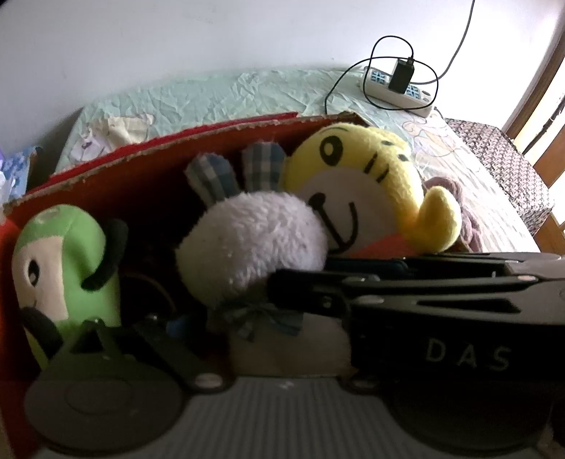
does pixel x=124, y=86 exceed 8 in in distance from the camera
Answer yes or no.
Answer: yes
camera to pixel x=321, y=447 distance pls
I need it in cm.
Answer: I'd estimate 3.8 cm.
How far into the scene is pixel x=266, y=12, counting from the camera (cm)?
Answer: Around 40.0 cm.
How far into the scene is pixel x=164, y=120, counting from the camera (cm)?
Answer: The camera is 37.4 cm from pixel x=164, y=120.
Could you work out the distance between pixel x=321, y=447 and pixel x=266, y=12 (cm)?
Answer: Roughly 59.0 cm in a straight line.
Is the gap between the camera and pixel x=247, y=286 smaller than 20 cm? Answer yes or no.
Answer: yes
